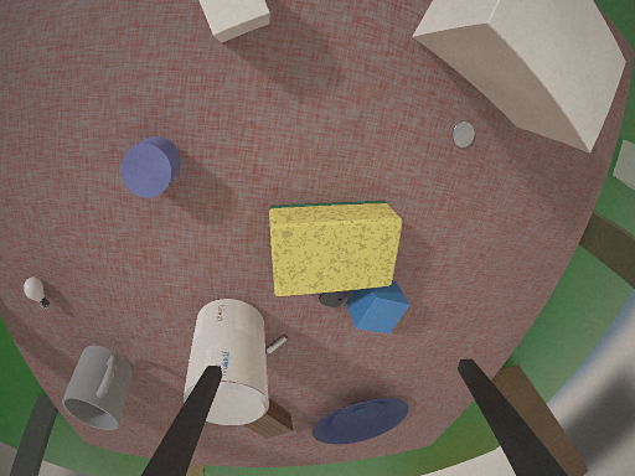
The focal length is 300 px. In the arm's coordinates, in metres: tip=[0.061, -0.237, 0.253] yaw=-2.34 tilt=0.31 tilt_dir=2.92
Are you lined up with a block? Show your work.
Block: at (377, 308)
Going straight down, the gripper lands at: (296, 202)
Error right in the picture: about 0.070 m
Error up in the picture: about -0.095 m
Picture right, in the arm's axes = (cos(yaw), sin(yaw)) = (cos(-2.34), sin(-2.34)) = (-0.696, -0.718)
Picture up, in the arm's axes = (-sin(yaw), cos(yaw)) = (0.718, -0.696)
Move = error right * picture right + error up * picture up = 0.070 * (-0.696, -0.718) + (-0.095) * (0.718, -0.696) = (-0.117, 0.016) m
Goal = tip + move = (0.061, -0.237) + (-0.117, 0.016) = (-0.056, -0.221) m
Distance to move = sqrt((-0.117)^2 + 0.016^2) = 0.118 m
Lined up (within 0.02 m)? 0.118 >= 0.02, so no
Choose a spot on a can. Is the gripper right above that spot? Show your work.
Can: at (238, 357)
Going straight down, the gripper lands at: (296, 202)
Error right in the picture: about -0.061 m
Error up in the picture: about -0.101 m
Picture right, in the arm's axes = (cos(yaw), sin(yaw)) = (cos(-2.34), sin(-2.34)) = (-0.696, -0.718)
Picture up, in the arm's axes = (-sin(yaw), cos(yaw)) = (0.718, -0.696)
Move = error right * picture right + error up * picture up = -0.061 * (-0.696, -0.718) + (-0.101) * (0.718, -0.696) = (-0.030, 0.114) m
Goal = tip + move = (0.061, -0.237) + (-0.030, 0.114) = (0.031, -0.123) m
Distance to move = sqrt((-0.030)^2 + 0.114^2) = 0.118 m
Lined up (within 0.02 m)? 0.118 >= 0.02, so no
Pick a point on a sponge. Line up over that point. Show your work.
Sponge: at (333, 246)
Going straight down, the gripper lands at: (296, 202)
Error right in the picture: about 0.024 m
Error up in the picture: about -0.022 m
Picture right, in the arm's axes = (cos(yaw), sin(yaw)) = (cos(-2.34), sin(-2.34)) = (-0.696, -0.718)
Picture up, in the arm's axes = (-sin(yaw), cos(yaw)) = (0.718, -0.696)
Move = error right * picture right + error up * picture up = 0.024 * (-0.696, -0.718) + (-0.022) * (0.718, -0.696) = (-0.033, -0.002) m
Goal = tip + move = (0.061, -0.237) + (-0.033, -0.002) = (0.028, -0.239) m
Distance to move = sqrt((-0.033)^2 + (-0.002)^2) = 0.033 m
Lined up already (within 0.02 m)? 0.033 >= 0.02, so no
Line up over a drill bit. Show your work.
Drill bit: at (275, 343)
Going straight down, the gripper lands at: (296, 202)
Error right in the picture: about -0.031 m
Error up in the picture: about -0.168 m
Picture right, in the arm's axes = (cos(yaw), sin(yaw)) = (cos(-2.34), sin(-2.34)) = (-0.696, -0.718)
Picture up, in the arm's axes = (-sin(yaw), cos(yaw)) = (0.718, -0.696)
Move = error right * picture right + error up * picture up = -0.031 * (-0.696, -0.718) + (-0.168) * (0.718, -0.696) = (-0.099, 0.139) m
Goal = tip + move = (0.061, -0.237) + (-0.099, 0.139) = (-0.038, -0.098) m
Distance to move = sqrt((-0.099)^2 + 0.139^2) = 0.171 m
Lined up already (within 0.02 m)? 0.171 >= 0.02, so no
